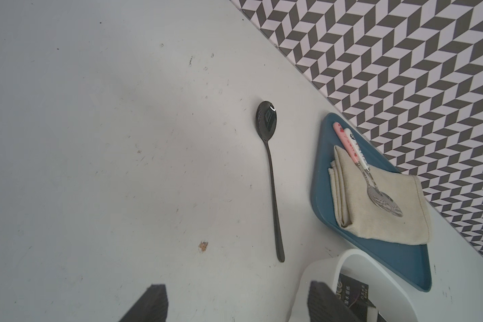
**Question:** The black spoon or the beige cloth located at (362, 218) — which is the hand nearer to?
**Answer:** The black spoon.

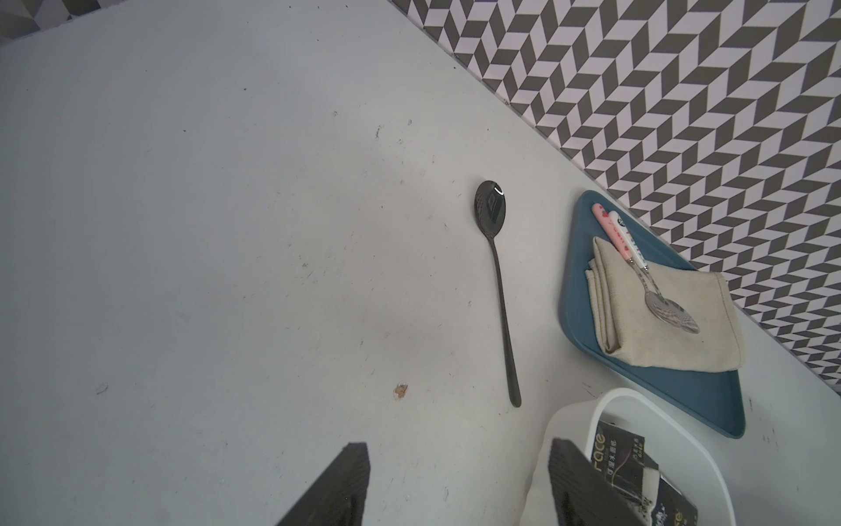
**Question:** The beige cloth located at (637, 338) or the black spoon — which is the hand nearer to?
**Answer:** The black spoon.

